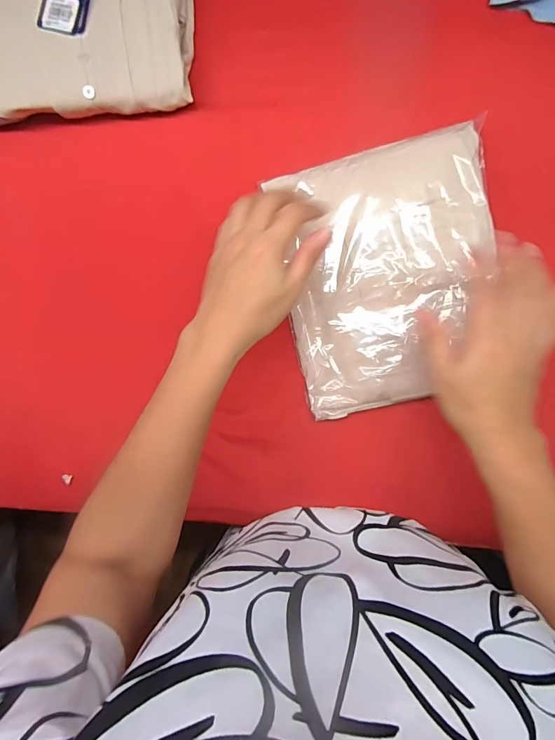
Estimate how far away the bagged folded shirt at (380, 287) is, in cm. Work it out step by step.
Opposite edges: (368, 150), (423, 399)
Physical size ≈ 25.1 cm
Size in the image = √((423 − 368)² + (399 − 150)²) = 255 px
Focal length ≈ 390 px
Distance from the camera = focal length × physical size / size in the image = 390 × 25.1 / 255 = 38.4 cm
